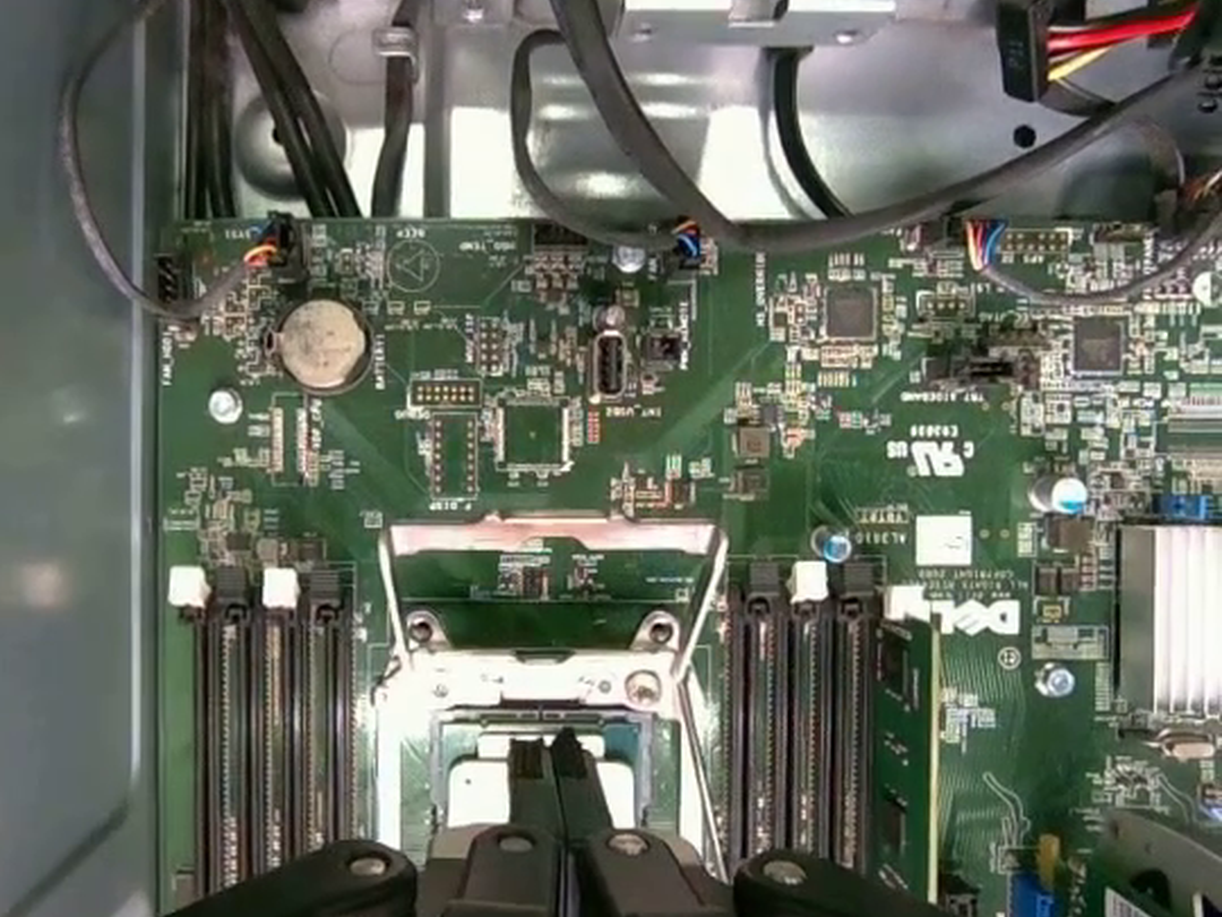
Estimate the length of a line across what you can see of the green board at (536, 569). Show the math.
Real size ~ 22.5 cm
Edge pixels: (160, 559), (1117, 585)
Size in pixels = sqrt((1117 - 160)**2 + (585 - 559)**2) = 957 px
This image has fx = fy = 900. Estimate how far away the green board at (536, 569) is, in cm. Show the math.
Depth = focal length * real size / size in pixels = 900 * 22.5 / 957 = 21.2 cm
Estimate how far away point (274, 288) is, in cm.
21.1
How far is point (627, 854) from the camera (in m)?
0.109
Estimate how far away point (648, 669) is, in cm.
19.8
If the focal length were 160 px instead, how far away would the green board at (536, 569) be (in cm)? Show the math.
Depth = focal length * real size / size in pixels = 160 * 22.5 / 957 = 3.8 cm
